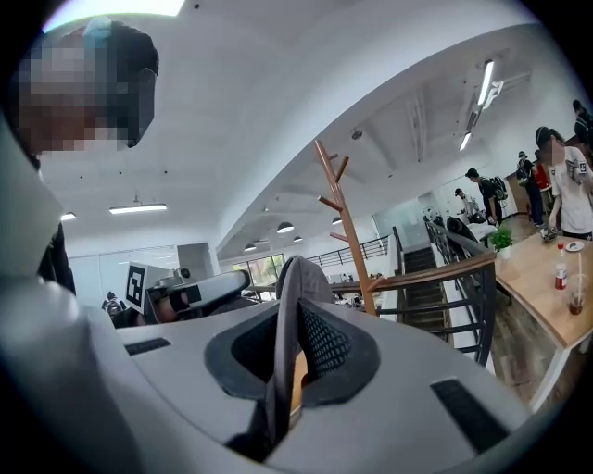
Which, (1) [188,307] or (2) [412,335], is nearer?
(2) [412,335]

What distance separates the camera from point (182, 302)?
12.9cm

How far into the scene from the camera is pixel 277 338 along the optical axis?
0.263ft

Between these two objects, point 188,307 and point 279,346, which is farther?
point 188,307

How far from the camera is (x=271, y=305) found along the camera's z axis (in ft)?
0.32

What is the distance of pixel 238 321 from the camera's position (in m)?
0.07

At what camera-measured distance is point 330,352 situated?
67 mm

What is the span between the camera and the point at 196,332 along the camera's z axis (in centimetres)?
5.7

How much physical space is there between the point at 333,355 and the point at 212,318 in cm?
7.7

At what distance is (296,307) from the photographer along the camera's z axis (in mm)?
99

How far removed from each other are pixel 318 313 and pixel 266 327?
0.113 feet

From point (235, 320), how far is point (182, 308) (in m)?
0.12

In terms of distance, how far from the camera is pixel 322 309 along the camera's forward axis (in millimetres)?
89

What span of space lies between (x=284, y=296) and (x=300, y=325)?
0.03 metres

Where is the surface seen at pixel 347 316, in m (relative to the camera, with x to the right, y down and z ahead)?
(0.031, 0.053, 0.079)

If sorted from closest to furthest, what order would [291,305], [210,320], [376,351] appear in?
[376,351]
[210,320]
[291,305]

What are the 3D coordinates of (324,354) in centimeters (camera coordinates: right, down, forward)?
(1.6, 7.5, 7.0)
